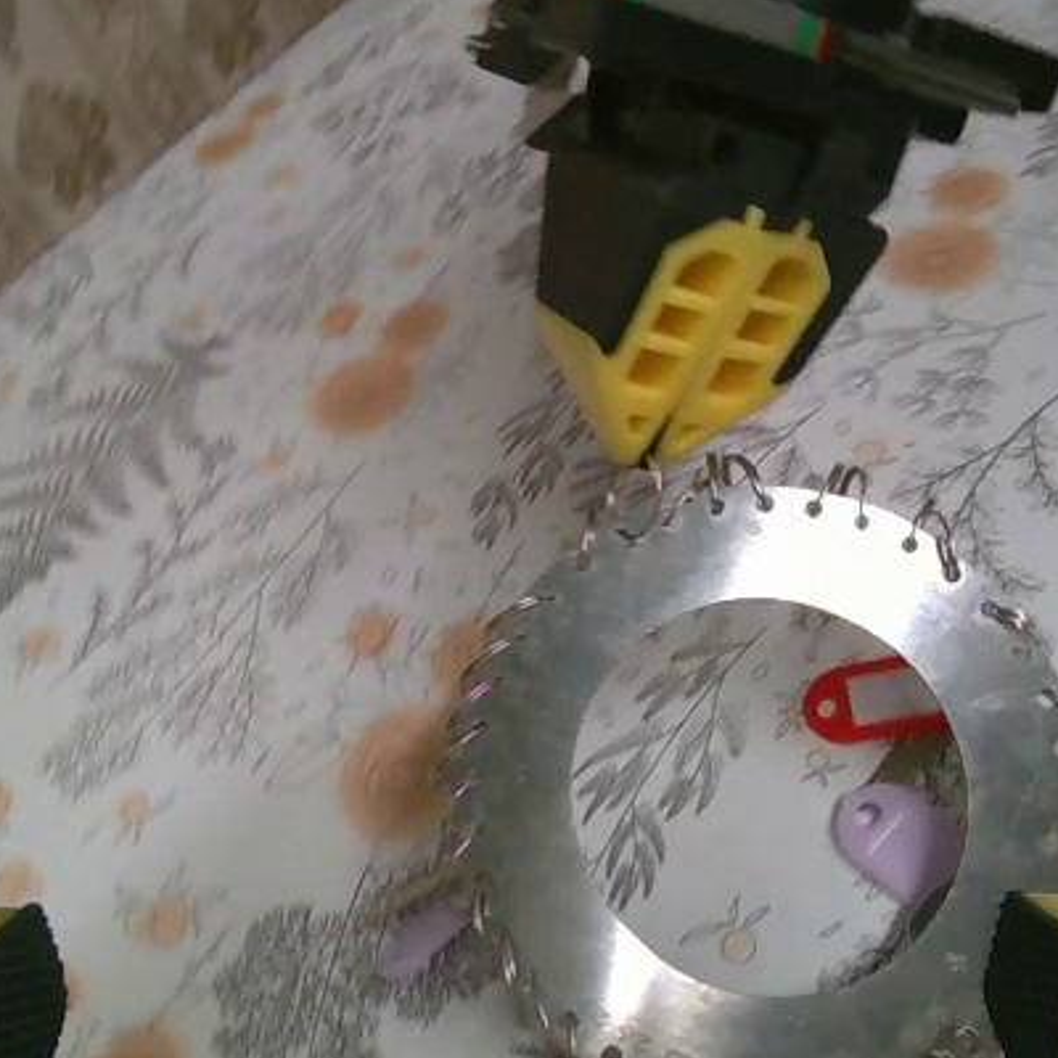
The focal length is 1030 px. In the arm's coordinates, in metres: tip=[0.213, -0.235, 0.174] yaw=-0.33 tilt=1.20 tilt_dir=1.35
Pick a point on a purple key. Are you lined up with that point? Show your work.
Purple key: at (890, 831)
Spot straight below the gripper: below the picture
Error right in the picture ~ 0.049 m
Error up in the picture ~ 0.081 m
Picture right, in the arm's axes = (cos(yaw), sin(yaw)) = (cos(-0.33), sin(-0.33)) = (0.946, -0.324)
Picture up, in the arm's axes = (-sin(yaw), cos(yaw)) = (0.324, 0.946)
Move = error right * picture right + error up * picture up = 0.049 * (0.946, -0.324) + 0.081 * (0.324, 0.946) = (0.073, 0.061) m
New position = tip + move = (0.213, -0.235) + (0.073, 0.061) = (0.286, -0.174) m
Length of the move = sqrt(0.073**2 + 0.061**2) = 0.095 m
Lined up (within 0.02 m)? 0.095 >= 0.02, so no
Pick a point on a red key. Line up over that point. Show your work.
Red key: at (863, 704)
Spot straight below the gripper: below the picture
Error right in the picture ~ 0.051 m
Error up in the picture ~ 0.117 m
Picture right, in the arm's axes = (cos(yaw), sin(yaw)) = (cos(-0.33), sin(-0.33)) = (0.946, -0.324)
Picture up, in the arm's axes = (-sin(yaw), cos(yaw)) = (0.324, 0.946)
Move = error right * picture right + error up * picture up = 0.051 * (0.946, -0.324) + 0.117 * (0.324, 0.946) = (0.086, 0.094) m
New position = tip + move = (0.213, -0.235) + (0.086, 0.094) = (0.299, -0.141) m
Length of the move = sqrt(0.086**2 + 0.094**2) = 0.127 m
Lined up to begin with (within 0.02 m)? 0.127 >= 0.02, so no
